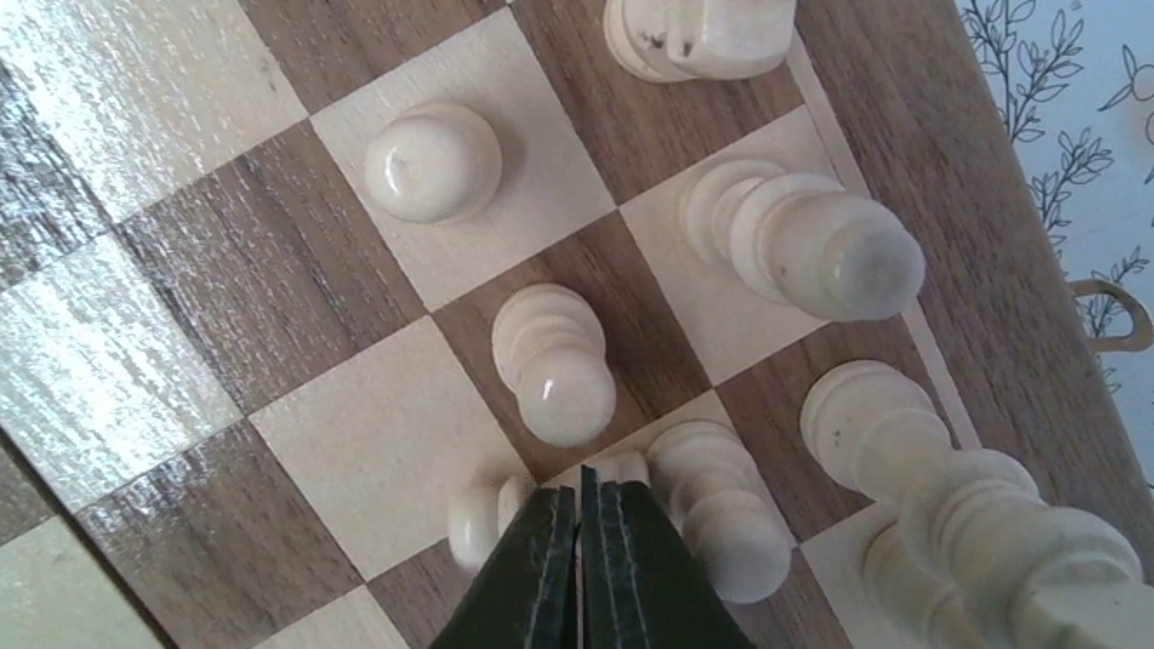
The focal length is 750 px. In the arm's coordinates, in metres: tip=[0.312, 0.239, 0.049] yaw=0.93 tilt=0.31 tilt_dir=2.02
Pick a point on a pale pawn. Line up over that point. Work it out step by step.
Pale pawn: at (547, 338)
Spot straight below the gripper: (580, 474)
Offset right in the picture ≈ -0.006 m
Offset up in the picture ≈ 0.026 m
Picture right, in the arm's axes = (cos(yaw), sin(yaw)) = (cos(0.93), sin(0.93)) = (0.598, 0.802)
Picture up, in the arm's axes = (-sin(yaw), cos(yaw)) = (-0.802, 0.598)
Move = offset right × picture right + offset up × picture up = -0.006 × (0.598, 0.802) + 0.026 × (-0.802, 0.598) = (-0.024, 0.011) m
Target = tip + move = (0.312, 0.239) + (-0.024, 0.011) = (0.288, 0.250) m
Distance to move = √((-0.024)² + 0.011²) = 0.026 m
Lined up to begin with (within 0.02 m)? 0.026 ≥ 0.02, so no
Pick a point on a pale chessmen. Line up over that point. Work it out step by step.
Pale chessmen: at (702, 4)
Spot straight below the gripper: (580, 474)
Offset right in the picture ≈ 0.007 m
Offset up in the picture ≈ 0.060 m
Picture right, in the arm's axes = (cos(yaw), sin(yaw)) = (cos(0.93), sin(0.93)) = (0.598, 0.802)
Picture up, in the arm's axes = (-sin(yaw), cos(yaw)) = (-0.802, 0.598)
Move = offset right × picture right + offset up × picture up = 0.007 × (0.598, 0.802) + 0.060 × (-0.802, 0.598) = (-0.044, 0.041) m
Target = tip + move = (0.312, 0.239) + (-0.044, 0.041) = (0.268, 0.280) m
Distance to move = √((-0.044)² + 0.041²) = 0.060 m
Lined up to begin with (within 0.02 m)? 0.060 ≥ 0.02, so no
